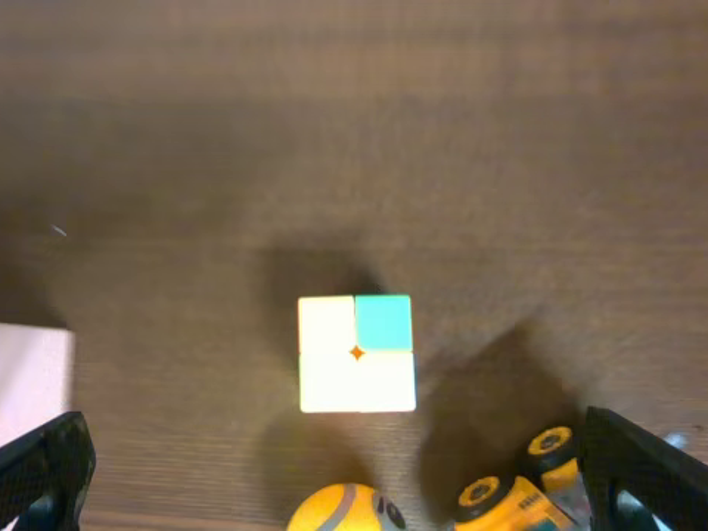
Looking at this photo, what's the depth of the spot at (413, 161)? The depth is 28.0 centimeters.
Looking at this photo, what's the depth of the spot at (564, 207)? The depth is 27.8 centimeters.
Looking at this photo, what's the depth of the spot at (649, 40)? The depth is 30.2 centimeters.
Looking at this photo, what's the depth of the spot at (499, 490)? The depth is 22.2 centimeters.
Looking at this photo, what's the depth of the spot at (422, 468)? The depth is 24.9 centimeters.
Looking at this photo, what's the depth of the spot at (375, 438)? The depth is 25.0 centimeters.
